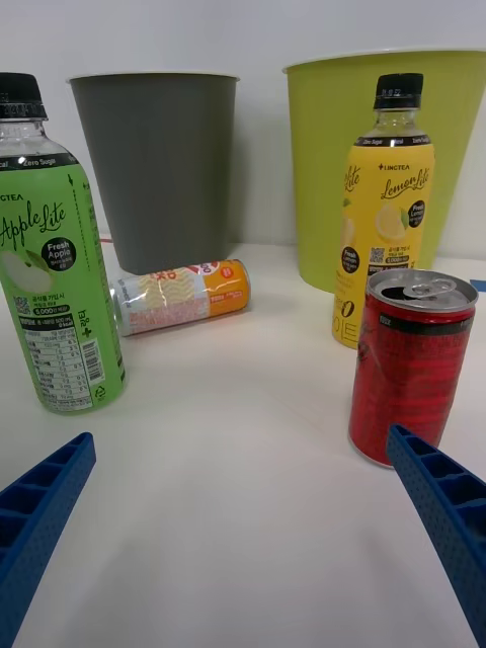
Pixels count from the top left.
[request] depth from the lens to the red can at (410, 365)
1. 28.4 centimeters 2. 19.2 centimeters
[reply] 2. 19.2 centimeters
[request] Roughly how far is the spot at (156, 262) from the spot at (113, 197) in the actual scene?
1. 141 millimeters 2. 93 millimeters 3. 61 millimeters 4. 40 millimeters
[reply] 2. 93 millimeters
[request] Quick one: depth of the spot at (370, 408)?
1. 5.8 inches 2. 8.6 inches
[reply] 2. 8.6 inches
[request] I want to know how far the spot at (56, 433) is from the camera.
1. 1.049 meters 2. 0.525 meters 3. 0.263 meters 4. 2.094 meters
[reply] 3. 0.263 meters
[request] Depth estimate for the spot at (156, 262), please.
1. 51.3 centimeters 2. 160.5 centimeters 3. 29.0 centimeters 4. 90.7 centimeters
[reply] 1. 51.3 centimeters
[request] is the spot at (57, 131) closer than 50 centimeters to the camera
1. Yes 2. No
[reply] 2. No
